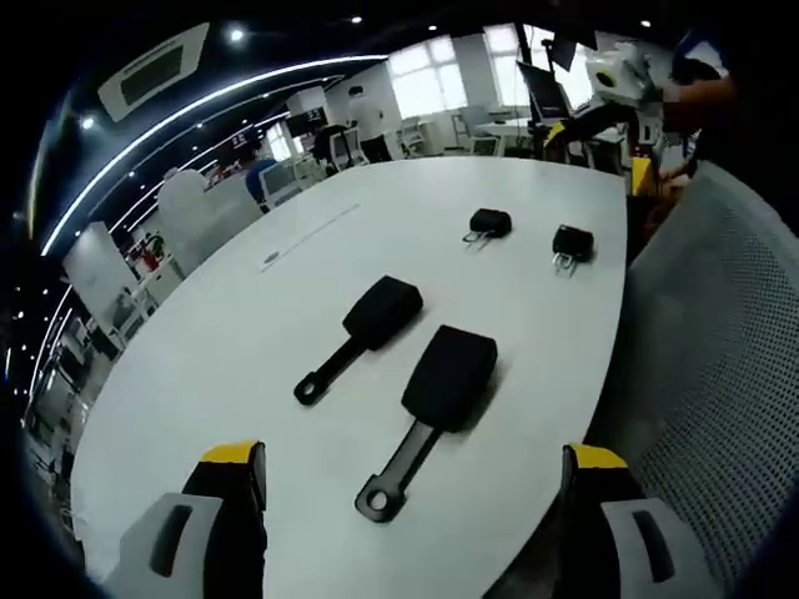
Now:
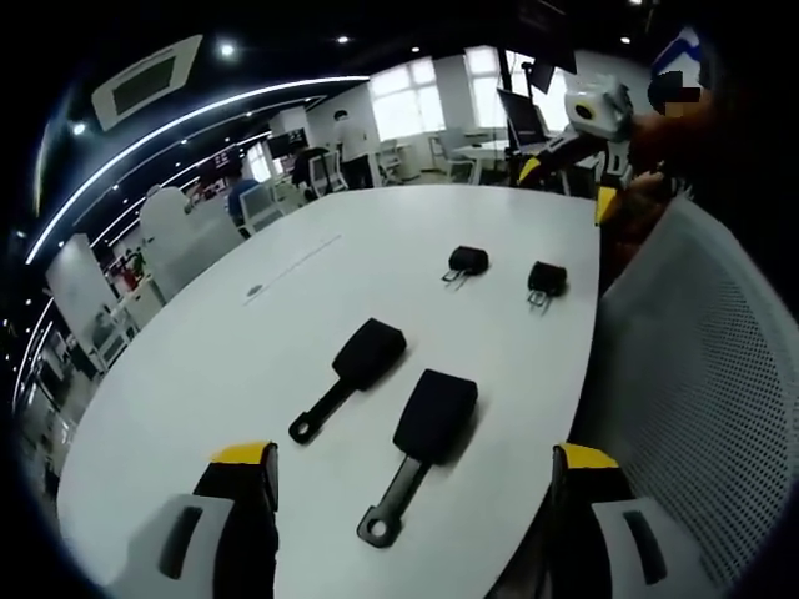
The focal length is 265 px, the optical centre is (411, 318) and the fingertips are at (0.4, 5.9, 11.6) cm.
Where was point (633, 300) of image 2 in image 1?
[660, 276]
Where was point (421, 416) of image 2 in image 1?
[433, 376]
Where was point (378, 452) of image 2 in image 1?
[385, 414]
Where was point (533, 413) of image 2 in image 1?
[558, 379]
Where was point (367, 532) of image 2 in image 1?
[366, 504]
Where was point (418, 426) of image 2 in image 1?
[430, 387]
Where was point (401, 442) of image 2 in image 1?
[410, 404]
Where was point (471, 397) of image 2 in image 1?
[490, 357]
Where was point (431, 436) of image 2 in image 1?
[443, 400]
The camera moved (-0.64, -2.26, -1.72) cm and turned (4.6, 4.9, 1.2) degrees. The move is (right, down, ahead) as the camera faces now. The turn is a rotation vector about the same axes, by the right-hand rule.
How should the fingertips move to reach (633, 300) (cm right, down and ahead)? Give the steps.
Match in image 1: (660, 276)
Lens distortion: too large to triangulate
Depth ≈ 21.2 cm
Right of the camera ≈ 24.1 cm
Down from the camera ≈ -2.0 cm
Offset = (right, down, depth) - fingertips = (24.1, -2.0, 21.2) - (0.4, 5.9, 11.6) = (23.7, -7.9, 9.6) cm
Would closing now pinch that exact spot? no
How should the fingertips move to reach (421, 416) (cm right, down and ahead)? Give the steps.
Match in image 1: (433, 376)
Lens distortion: too large to triangulate
Depth ≈ 20.2 cm
Right of the camera ≈ 0.8 cm
Down from the camera ≈ 7.8 cm
Offset = (right, down, depth) - fingertips = (0.8, 7.8, 20.2) - (0.4, 5.9, 11.6) = (0.4, 1.9, 8.6) cm
Would closing now pinch that exact spot? no
